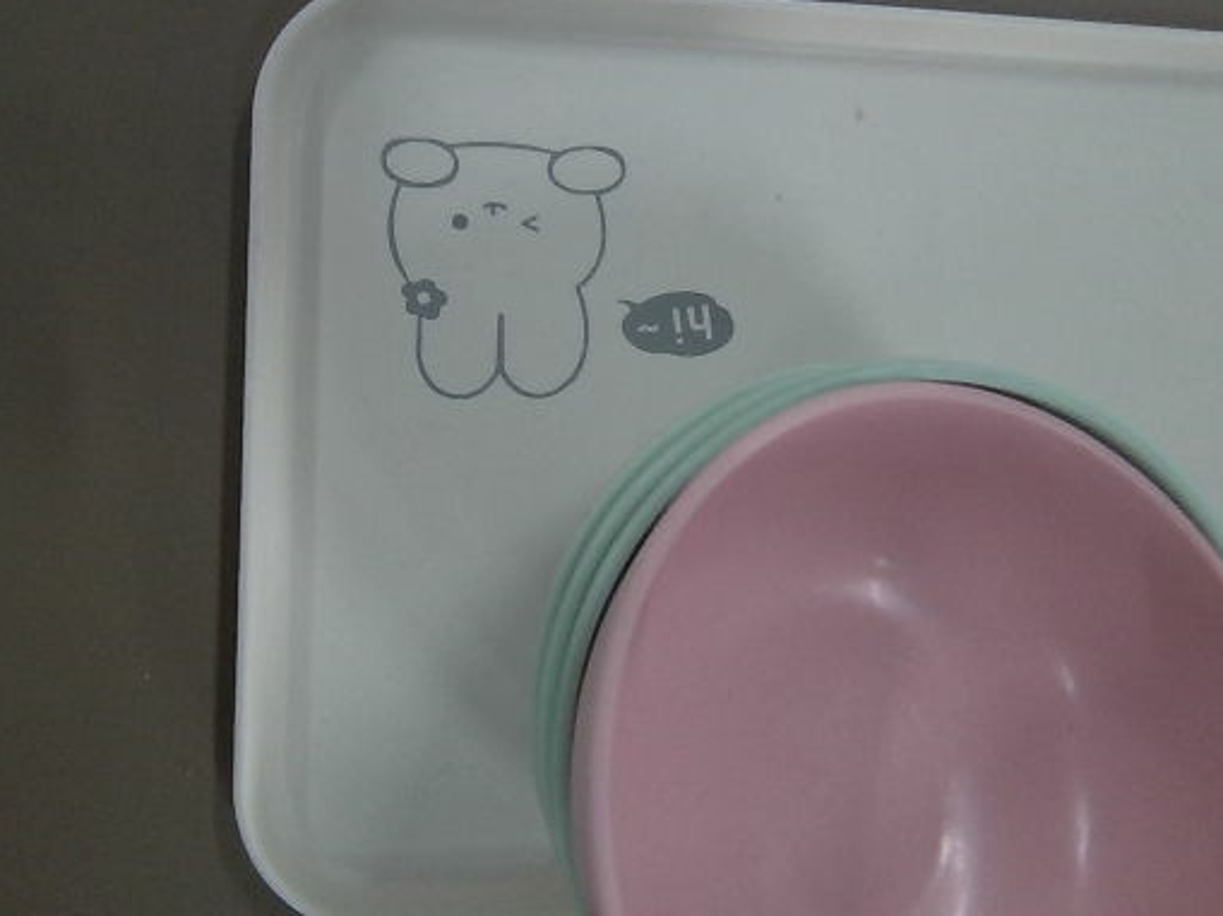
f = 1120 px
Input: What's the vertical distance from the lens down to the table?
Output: The camera is at 27.1 centimetres.
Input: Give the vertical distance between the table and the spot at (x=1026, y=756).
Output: Its height is 4.2 centimetres.
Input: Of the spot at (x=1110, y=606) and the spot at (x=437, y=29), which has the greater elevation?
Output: The spot at (x=1110, y=606) is higher.
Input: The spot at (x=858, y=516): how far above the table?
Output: Its height is 4.8 centimetres.
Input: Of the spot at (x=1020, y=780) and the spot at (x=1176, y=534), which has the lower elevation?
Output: It's the spot at (x=1020, y=780).
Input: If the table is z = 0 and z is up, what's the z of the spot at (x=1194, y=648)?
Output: It's 6.7 centimetres up.
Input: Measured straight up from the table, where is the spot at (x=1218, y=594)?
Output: Its height is 7.3 centimetres.
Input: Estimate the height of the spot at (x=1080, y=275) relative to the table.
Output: It's 0.0 centimetres up.
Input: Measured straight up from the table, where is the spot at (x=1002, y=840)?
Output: Its height is 4.1 centimetres.
